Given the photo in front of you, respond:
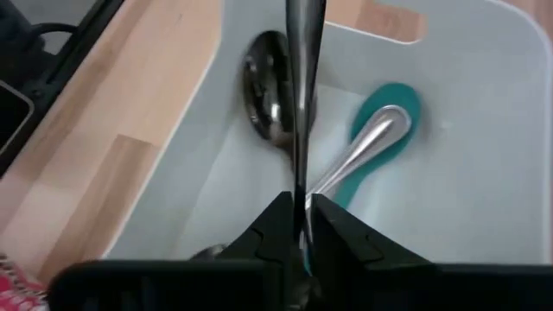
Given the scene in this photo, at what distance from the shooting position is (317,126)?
184 millimetres

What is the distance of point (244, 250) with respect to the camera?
2.43 inches

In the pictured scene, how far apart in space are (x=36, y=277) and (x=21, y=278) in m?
0.03

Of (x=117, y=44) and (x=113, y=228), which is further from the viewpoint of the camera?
(x=117, y=44)

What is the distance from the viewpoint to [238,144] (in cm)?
18.0

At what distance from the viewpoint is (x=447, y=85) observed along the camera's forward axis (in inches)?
6.16

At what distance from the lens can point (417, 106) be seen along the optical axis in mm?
171

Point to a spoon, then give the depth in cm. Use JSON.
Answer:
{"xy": [263, 86], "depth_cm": 16.3}

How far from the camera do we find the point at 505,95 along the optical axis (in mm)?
124

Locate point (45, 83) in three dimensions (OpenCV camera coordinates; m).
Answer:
(-0.163, -0.051, 0.195)

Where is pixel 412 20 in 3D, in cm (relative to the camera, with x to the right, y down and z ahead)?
(10.9, -10.9, 22.4)

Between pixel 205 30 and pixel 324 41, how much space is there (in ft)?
0.35

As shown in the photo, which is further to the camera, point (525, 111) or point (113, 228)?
point (113, 228)

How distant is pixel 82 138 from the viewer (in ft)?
0.61

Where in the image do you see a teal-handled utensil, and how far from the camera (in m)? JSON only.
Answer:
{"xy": [400, 94], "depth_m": 0.170}

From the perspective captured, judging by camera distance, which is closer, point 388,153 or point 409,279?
point 409,279

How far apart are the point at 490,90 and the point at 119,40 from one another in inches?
9.70

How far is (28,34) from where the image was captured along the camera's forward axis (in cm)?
18.1

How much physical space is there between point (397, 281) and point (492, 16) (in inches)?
5.25

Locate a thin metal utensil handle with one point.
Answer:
[301, 103]
